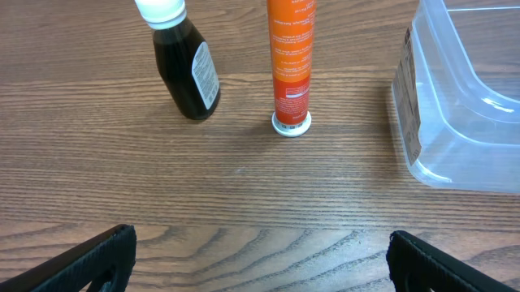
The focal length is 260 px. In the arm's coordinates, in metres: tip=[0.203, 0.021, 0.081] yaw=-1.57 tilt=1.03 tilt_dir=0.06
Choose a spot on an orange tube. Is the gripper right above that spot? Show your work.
Orange tube: at (291, 13)
Where the gripper would land: (272, 274)
Gap right in the image ≈ 0.017 m
Gap up in the image ≈ 0.110 m
Image right, in the arm's axes = (cos(yaw), sin(yaw)) = (cos(-1.57), sin(-1.57)) = (0.001, -1.000)
Image up, in the arm's axes = (-sin(yaw), cos(yaw)) = (1.000, 0.001)
Move = gap right × image right + gap up × image up = 0.017 × (0.001, -1.000) + 0.110 × (1.000, 0.001) = (0.110, -0.017) m
New position = tip + move = (0.203, 0.021) + (0.110, -0.017) = (0.313, 0.004) m
Distance to move = √(0.110² + (-0.017)²) = 0.111 m
Lined up (within 0.02 m)? 0.111 ≥ 0.02, so no
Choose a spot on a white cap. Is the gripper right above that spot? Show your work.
White cap: at (163, 13)
Where the gripper would land: (272, 274)
Gap right in the image ≈ -0.063 m
Gap up in the image ≈ 0.139 m
Image right, in the arm's axes = (cos(yaw), sin(yaw)) = (cos(-1.57), sin(-1.57)) = (0.001, -1.000)
Image up, in the arm's axes = (-sin(yaw), cos(yaw)) = (1.000, 0.001)
Move = gap right × image right + gap up × image up = -0.063 × (0.001, -1.000) + 0.139 × (1.000, 0.001) = (0.139, 0.063) m
New position = tip + move = (0.203, 0.021) + (0.139, 0.063) = (0.342, 0.084) m
Distance to move = √(0.139² + 0.063²) = 0.153 m
Lined up (within 0.02 m)? 0.153 ≥ 0.02, so no
